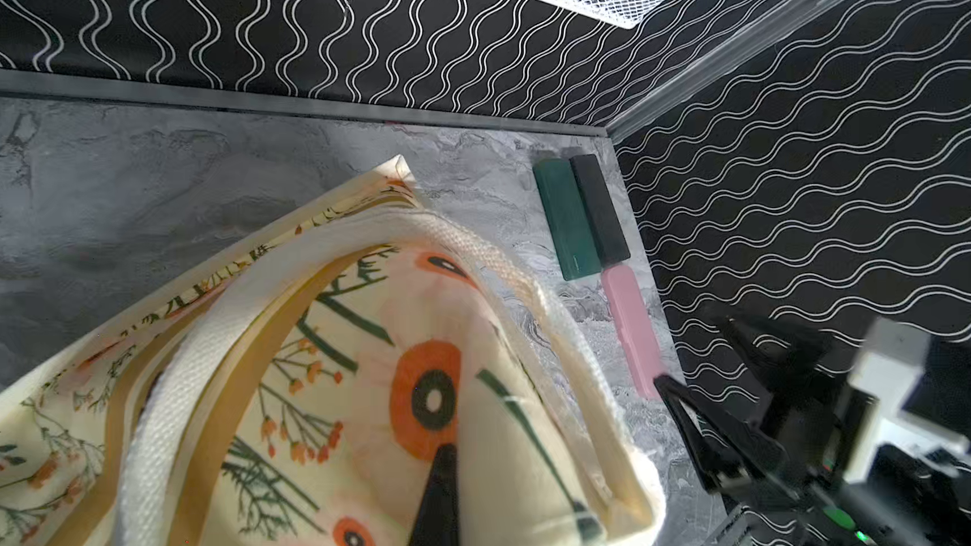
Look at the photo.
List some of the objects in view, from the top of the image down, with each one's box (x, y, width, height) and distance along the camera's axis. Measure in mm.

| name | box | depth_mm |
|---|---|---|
| green box | [533, 159, 68, 122] | 650 |
| pink box | [601, 264, 67, 135] | 671 |

